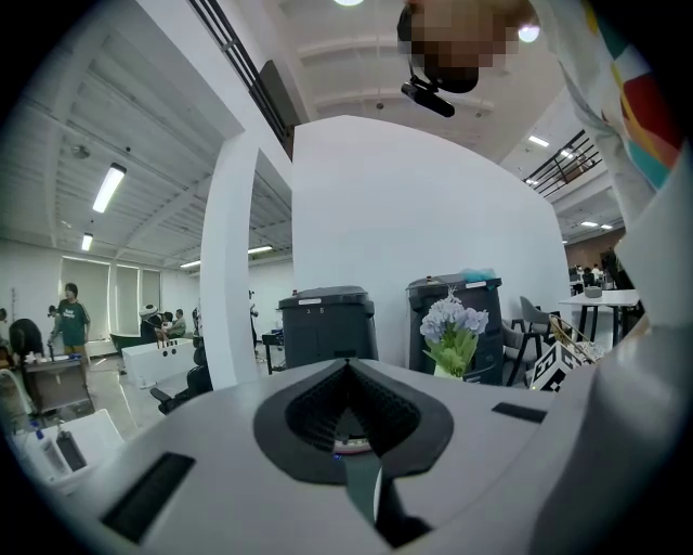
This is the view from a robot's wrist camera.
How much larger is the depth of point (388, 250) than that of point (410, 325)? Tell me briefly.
Looks like 0.57 meters.
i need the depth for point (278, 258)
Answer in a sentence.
It's roughly 4.42 meters from the lens.
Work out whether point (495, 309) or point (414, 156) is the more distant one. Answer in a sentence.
Point (414, 156) is more distant.
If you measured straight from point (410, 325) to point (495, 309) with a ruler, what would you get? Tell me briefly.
0.57 meters
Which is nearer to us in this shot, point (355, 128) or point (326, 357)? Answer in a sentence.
The closer one is point (326, 357).
